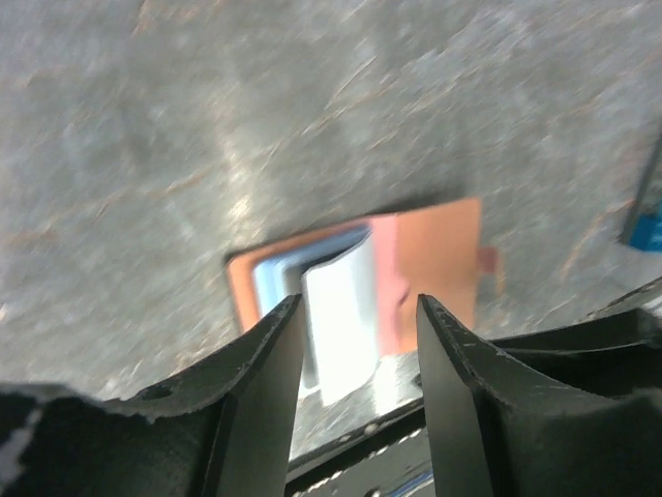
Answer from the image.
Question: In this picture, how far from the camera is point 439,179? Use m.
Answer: 0.280 metres

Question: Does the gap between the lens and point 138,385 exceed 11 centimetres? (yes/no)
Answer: Yes

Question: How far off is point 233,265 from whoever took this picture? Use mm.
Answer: 232 millimetres

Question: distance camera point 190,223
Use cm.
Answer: 21.7 centimetres

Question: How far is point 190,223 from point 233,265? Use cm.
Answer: 3.0 centimetres

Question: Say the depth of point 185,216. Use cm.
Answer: 21.5 centimetres

